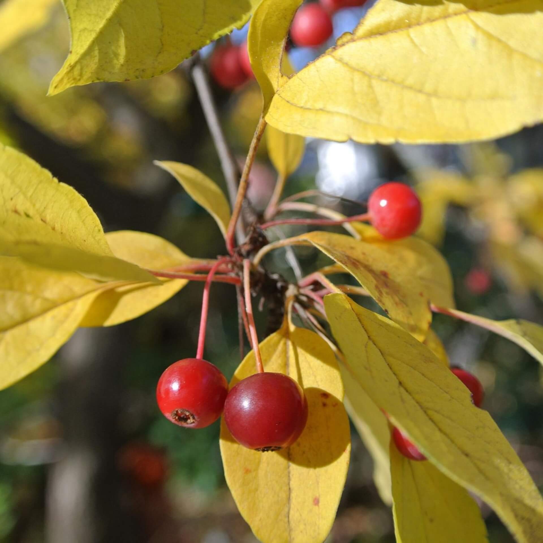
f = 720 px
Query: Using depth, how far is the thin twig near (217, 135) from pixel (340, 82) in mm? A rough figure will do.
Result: 64 mm.
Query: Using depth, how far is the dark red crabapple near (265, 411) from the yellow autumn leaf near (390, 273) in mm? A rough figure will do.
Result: 29 mm.
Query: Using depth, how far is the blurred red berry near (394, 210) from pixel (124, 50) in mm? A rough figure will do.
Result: 51 mm.
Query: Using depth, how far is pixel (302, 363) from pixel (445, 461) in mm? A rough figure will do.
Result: 34 mm.
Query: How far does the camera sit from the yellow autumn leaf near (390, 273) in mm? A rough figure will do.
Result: 105 mm.
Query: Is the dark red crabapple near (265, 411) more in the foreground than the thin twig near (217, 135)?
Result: Yes.
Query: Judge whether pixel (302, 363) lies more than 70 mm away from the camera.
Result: Yes.
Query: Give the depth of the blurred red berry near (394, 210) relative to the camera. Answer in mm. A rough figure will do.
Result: 117 mm.
